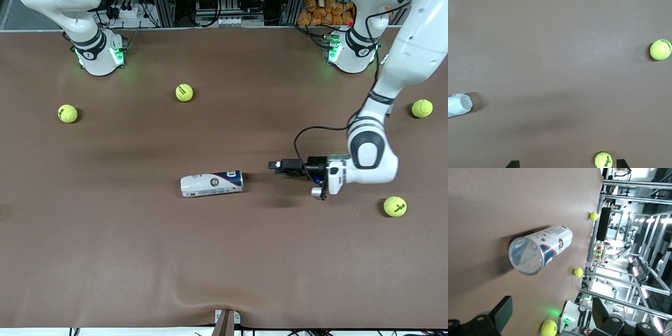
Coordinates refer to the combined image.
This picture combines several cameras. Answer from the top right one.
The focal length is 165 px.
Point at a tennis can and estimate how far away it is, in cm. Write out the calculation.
Location: (455, 106)
Edges: (453, 94), (458, 115)
Size in the image = √((458 - 453)² + (115 - 94)²) = 22 px
Real size ≈ 7.6 cm
Depth = focal length × real size / size in the image = 165 × 7.6 / 22 = 57.0 cm
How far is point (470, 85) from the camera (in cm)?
60.3
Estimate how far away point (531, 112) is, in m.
0.62
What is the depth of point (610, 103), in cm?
61.4
